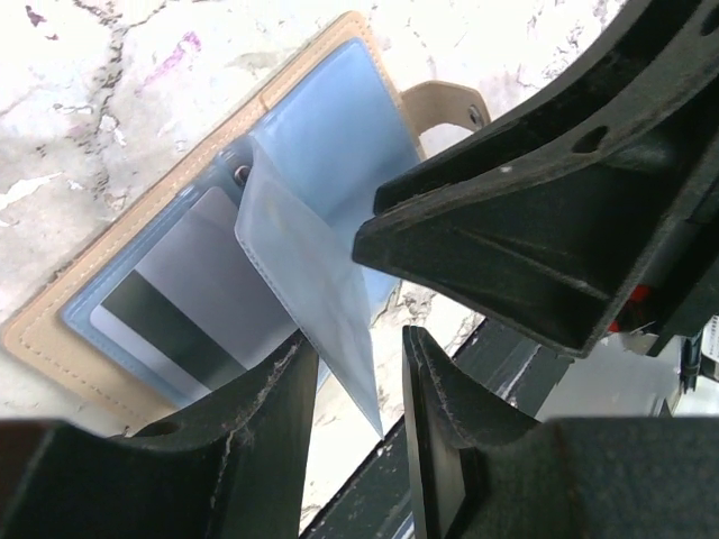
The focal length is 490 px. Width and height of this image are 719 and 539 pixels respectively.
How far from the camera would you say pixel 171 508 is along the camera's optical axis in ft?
0.167

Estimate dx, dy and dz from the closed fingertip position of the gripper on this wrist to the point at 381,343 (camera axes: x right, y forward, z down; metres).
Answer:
(0.010, 0.084, 0.015)

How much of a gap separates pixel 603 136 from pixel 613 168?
0.034 ft

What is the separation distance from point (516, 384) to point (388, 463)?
0.132 metres

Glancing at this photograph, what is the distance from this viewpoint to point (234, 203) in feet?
0.526

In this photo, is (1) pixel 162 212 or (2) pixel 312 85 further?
(2) pixel 312 85

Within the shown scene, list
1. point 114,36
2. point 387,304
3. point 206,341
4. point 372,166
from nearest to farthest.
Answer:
point 114,36
point 206,341
point 372,166
point 387,304

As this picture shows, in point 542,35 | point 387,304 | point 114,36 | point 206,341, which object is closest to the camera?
point 114,36

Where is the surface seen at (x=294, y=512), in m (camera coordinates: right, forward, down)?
(-0.014, 0.104, 0.052)

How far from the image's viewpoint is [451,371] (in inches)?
4.03

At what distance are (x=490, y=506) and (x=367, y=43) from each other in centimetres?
18.4

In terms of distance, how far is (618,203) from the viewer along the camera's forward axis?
126 millimetres

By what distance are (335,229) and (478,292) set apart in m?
0.063

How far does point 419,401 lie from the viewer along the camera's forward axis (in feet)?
0.299

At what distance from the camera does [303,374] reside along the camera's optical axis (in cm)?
11.4

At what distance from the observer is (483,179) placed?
0.449ft

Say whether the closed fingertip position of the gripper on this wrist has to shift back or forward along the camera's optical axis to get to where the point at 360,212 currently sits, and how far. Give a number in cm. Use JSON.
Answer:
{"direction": "forward", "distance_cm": 5.0}

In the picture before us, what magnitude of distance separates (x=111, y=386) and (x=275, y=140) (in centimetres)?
9.3

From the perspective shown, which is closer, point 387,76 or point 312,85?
point 312,85

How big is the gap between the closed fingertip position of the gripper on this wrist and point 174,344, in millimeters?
58

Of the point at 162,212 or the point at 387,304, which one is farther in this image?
the point at 387,304

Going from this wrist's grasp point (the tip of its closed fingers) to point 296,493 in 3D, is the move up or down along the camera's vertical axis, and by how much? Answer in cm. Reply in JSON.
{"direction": "down", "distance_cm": 2.8}

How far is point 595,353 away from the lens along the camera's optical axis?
0.459 m

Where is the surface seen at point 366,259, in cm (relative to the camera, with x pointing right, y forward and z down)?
(0.3, 16.5, -0.3)

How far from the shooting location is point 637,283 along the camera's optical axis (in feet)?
0.411

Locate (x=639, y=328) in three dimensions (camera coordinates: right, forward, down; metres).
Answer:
(0.082, 0.136, 0.017)

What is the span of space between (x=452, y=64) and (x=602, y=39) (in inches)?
3.88
